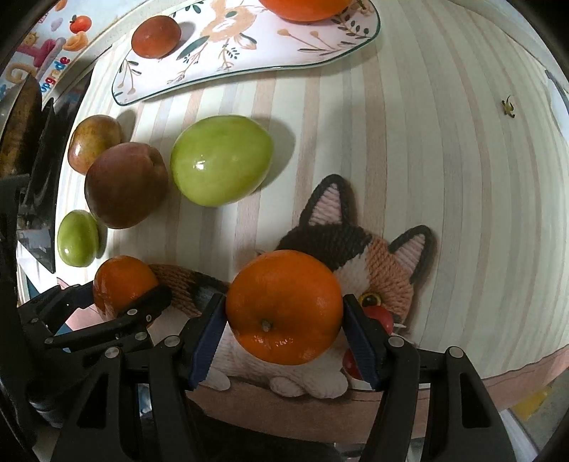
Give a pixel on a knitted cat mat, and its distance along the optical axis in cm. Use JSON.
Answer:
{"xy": [374, 260], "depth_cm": 13.0}

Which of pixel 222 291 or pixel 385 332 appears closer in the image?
pixel 385 332

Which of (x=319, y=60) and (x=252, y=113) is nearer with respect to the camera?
(x=319, y=60)

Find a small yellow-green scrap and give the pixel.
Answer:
(508, 105)

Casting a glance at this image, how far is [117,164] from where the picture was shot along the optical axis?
0.365 feet

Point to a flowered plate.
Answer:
(248, 53)

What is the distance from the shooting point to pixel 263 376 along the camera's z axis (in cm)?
14.9

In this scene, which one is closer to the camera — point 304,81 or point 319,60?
point 319,60

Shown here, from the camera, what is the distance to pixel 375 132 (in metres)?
0.125

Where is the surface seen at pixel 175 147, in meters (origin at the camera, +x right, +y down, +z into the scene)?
(-0.062, -0.054, 0.107)

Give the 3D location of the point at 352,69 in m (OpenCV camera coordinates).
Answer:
(0.054, -0.132, 0.123)

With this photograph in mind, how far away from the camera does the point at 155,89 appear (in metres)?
0.146

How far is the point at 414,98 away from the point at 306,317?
167 millimetres

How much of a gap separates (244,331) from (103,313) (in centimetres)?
12.7

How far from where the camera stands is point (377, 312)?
0.117 meters

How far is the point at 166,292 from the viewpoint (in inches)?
5.85

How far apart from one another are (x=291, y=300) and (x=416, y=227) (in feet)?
0.312

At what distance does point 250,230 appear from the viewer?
0.146 m

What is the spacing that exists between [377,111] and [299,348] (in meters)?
0.155

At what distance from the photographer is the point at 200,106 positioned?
150mm

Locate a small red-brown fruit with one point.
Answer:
[155, 35]
